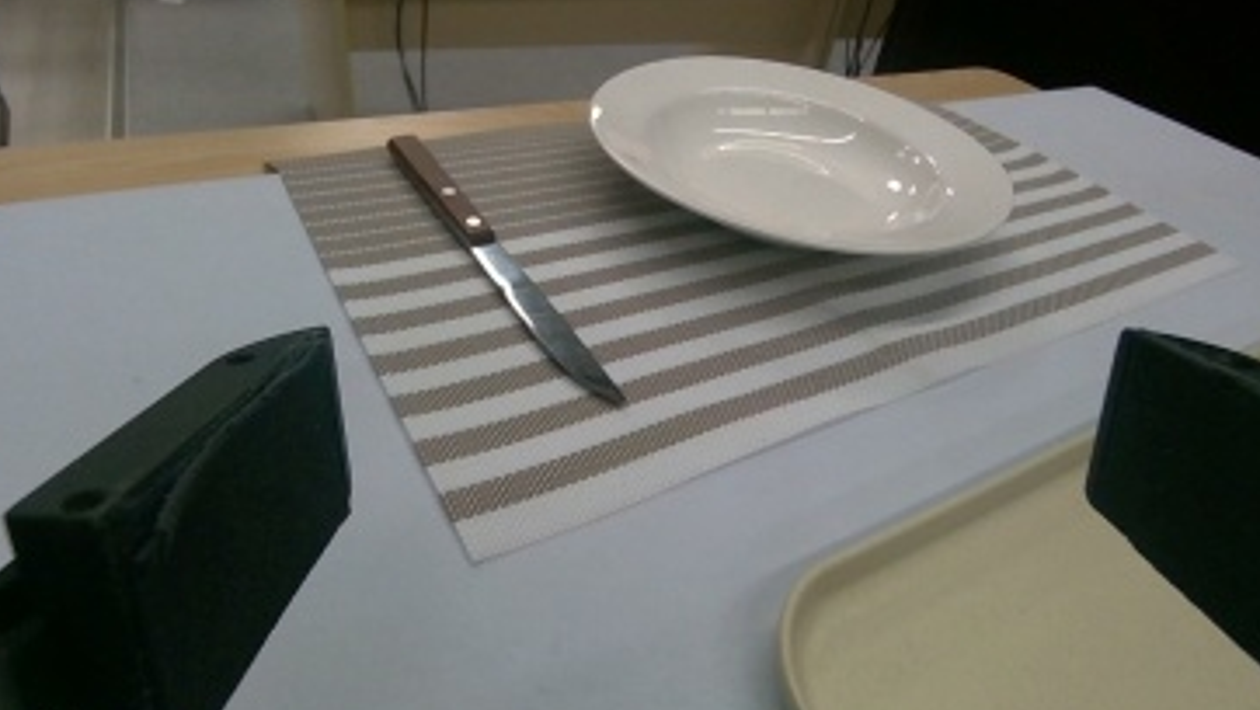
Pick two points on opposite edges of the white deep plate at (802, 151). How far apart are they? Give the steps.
True size ≈ 20.8 cm
Edge pixels: (588, 110), (1010, 201)
Size in pixels = √((1010 - 588)² + (201 - 110)²) = 432 px
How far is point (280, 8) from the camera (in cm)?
252.5
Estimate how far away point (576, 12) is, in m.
1.55
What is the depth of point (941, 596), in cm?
21.6
